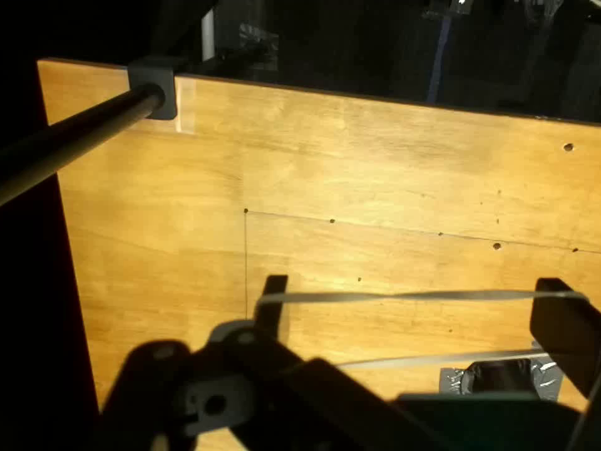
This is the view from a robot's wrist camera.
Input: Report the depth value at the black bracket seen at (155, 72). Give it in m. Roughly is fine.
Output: Around 0.48 meters
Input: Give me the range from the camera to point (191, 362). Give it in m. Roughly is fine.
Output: Around 0.11 meters
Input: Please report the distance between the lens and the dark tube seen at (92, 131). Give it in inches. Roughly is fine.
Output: Around 14 inches
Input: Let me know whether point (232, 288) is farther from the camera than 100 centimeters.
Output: No
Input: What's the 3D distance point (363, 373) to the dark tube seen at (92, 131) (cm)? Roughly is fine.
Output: Around 46 centimeters
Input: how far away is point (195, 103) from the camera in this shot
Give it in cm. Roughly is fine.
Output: Around 50 centimeters
